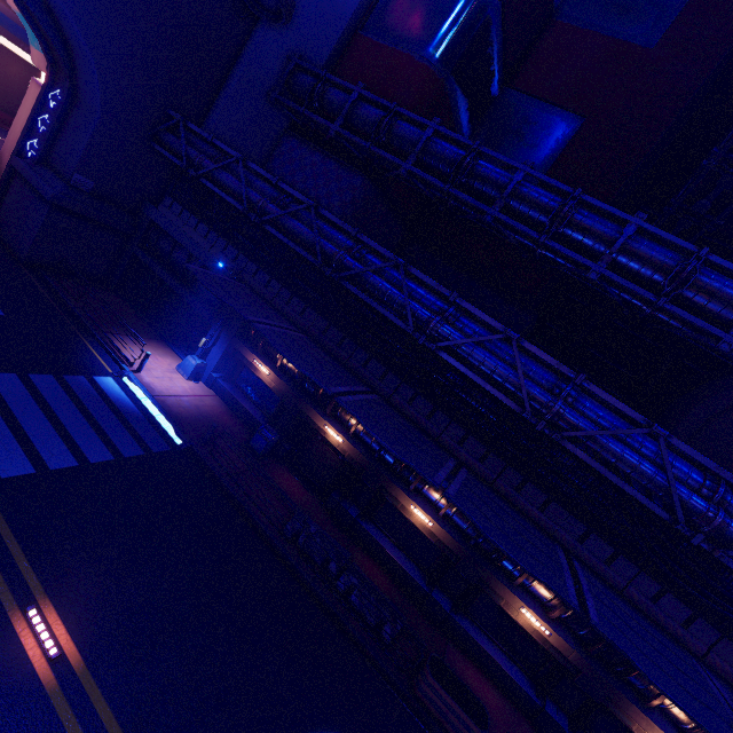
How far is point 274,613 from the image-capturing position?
1069 centimetres

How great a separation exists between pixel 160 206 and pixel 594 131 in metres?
27.7

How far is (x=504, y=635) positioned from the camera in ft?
46.2

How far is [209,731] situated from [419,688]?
6259 millimetres

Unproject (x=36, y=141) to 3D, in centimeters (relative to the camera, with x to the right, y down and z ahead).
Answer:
(-1781, -1213, 1975)

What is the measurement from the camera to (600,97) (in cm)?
2398

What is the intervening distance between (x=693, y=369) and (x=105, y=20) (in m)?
43.0

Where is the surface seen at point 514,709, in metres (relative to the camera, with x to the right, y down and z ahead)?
(5.24, 12.11, 12.94)

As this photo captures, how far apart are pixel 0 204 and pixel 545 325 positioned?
39.6 metres

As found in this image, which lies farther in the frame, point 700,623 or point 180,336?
point 180,336

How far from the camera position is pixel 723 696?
963 centimetres

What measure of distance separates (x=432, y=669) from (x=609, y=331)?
30.6 m

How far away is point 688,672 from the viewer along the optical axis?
9555 millimetres

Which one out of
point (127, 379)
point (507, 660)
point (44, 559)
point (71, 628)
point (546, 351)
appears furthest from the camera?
point (546, 351)

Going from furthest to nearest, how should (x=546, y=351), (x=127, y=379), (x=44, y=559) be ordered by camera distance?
(x=546, y=351), (x=127, y=379), (x=44, y=559)

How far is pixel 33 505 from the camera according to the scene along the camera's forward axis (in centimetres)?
919

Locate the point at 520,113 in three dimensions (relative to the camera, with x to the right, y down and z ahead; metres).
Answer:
(10.92, -17.90, 25.98)

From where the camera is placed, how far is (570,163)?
80.0ft

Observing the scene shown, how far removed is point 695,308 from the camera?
1505 centimetres

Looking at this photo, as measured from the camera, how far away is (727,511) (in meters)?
11.0

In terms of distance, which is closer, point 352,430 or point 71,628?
point 71,628

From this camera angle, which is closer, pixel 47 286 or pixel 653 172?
pixel 47 286

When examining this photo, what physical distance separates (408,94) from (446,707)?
27.2m
